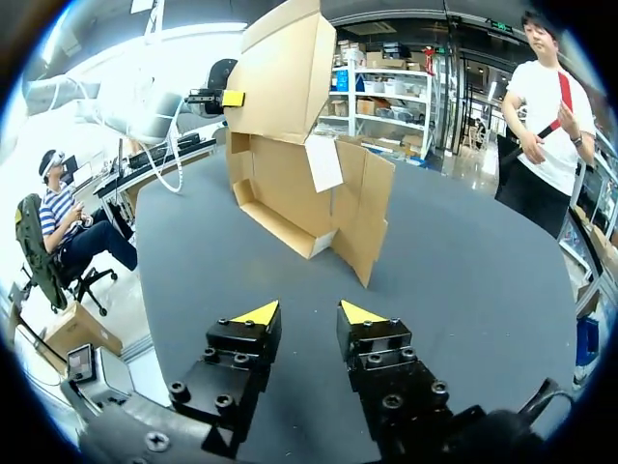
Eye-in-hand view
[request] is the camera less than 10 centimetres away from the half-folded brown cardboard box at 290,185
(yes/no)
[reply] no
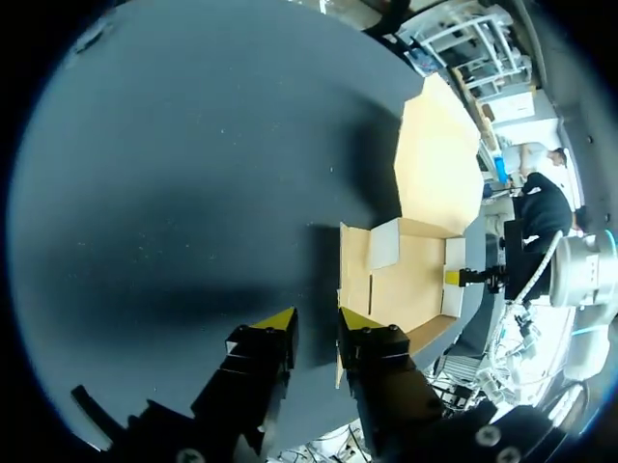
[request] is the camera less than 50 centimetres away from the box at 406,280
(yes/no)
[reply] yes
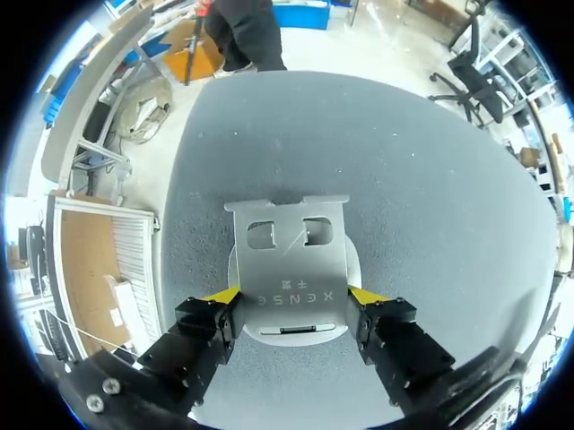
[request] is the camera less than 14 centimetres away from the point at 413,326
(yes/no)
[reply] yes
